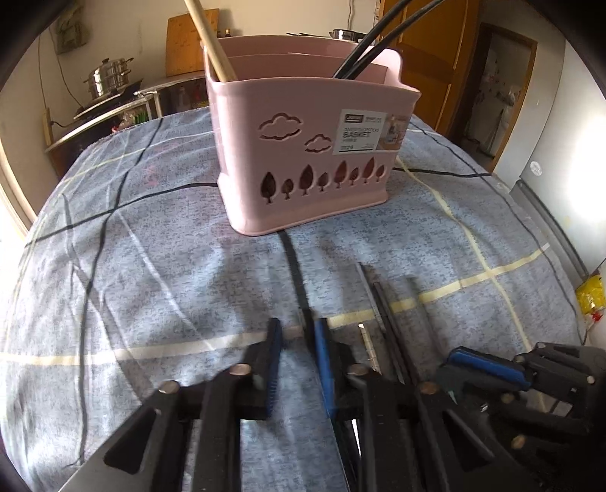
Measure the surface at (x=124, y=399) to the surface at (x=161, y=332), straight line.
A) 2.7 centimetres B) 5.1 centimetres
B
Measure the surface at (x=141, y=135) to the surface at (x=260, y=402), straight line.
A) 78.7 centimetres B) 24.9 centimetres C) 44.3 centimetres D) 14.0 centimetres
C
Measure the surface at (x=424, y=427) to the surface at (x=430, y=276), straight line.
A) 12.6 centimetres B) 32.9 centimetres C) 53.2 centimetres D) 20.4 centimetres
A
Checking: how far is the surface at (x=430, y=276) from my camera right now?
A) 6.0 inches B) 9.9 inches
A
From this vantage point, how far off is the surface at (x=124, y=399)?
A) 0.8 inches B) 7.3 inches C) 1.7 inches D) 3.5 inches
D
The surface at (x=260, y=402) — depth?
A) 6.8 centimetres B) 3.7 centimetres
A
